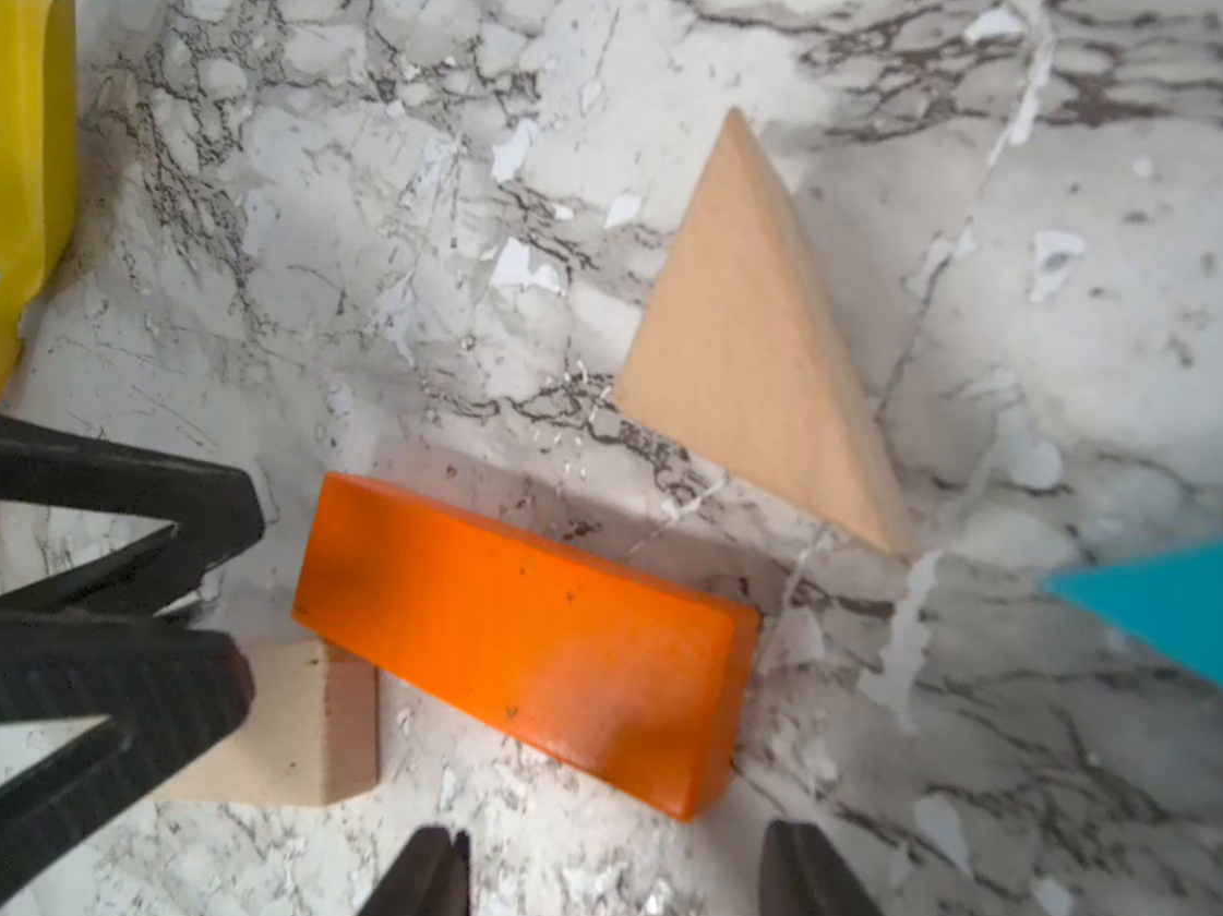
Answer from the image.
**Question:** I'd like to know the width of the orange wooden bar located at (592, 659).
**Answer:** The orange wooden bar located at (592, 659) is roughly 2.8 centimeters across.

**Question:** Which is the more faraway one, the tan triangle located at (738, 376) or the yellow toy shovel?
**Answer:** Comparing how far the tan triangle located at (738, 376) and the yellow toy shovel are from the camera, the farther is the yellow toy shovel.

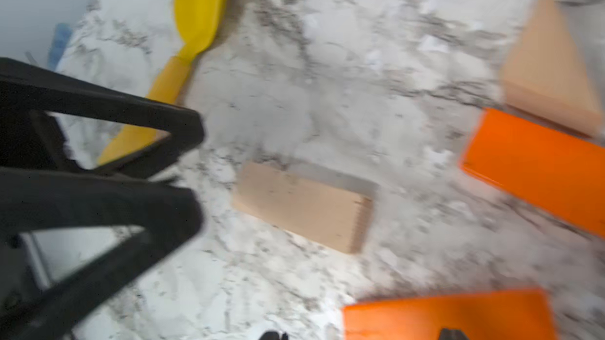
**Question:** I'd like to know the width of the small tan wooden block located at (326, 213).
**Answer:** The small tan wooden block located at (326, 213) is roughly 2.9 centimeters across.

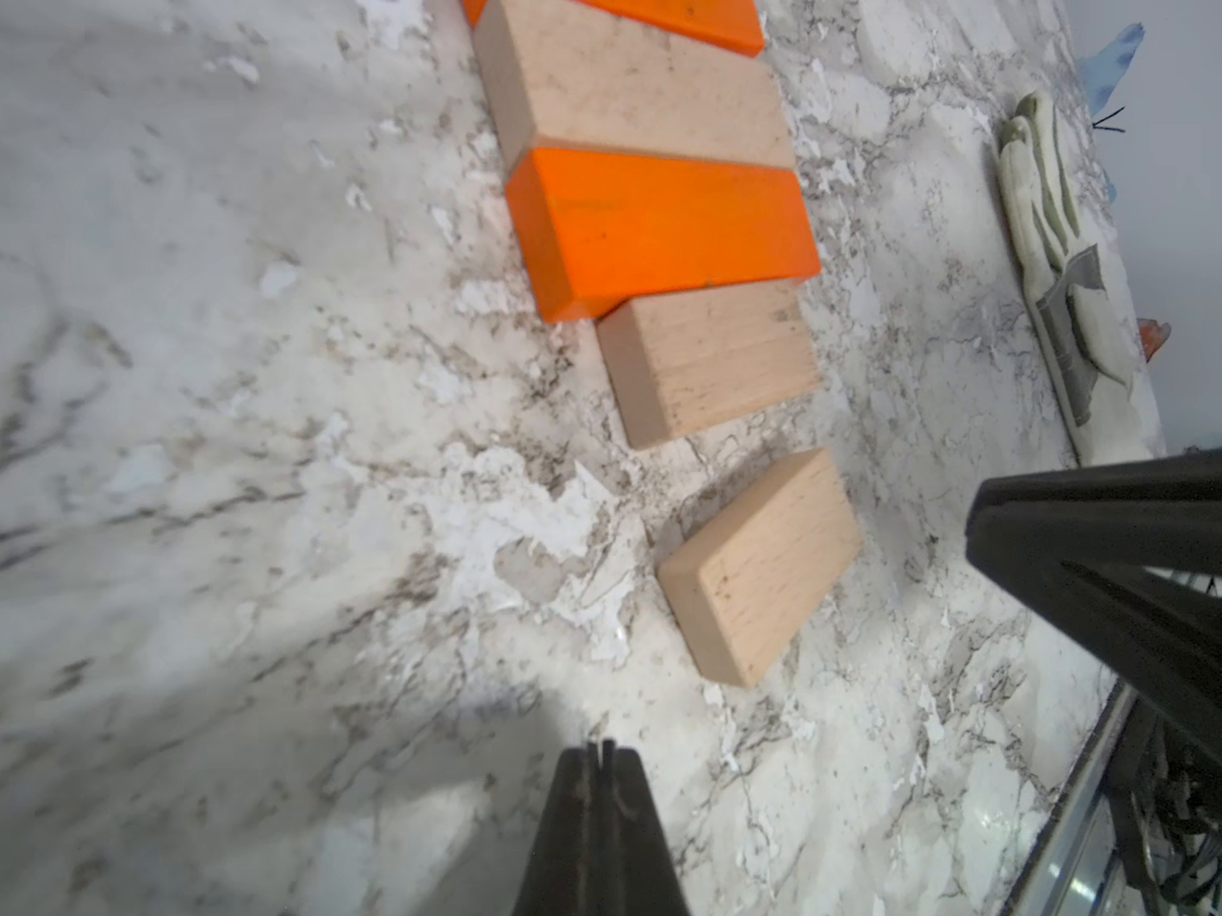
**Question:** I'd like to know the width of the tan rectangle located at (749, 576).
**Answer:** The tan rectangle located at (749, 576) is roughly 3.3 centimeters across.

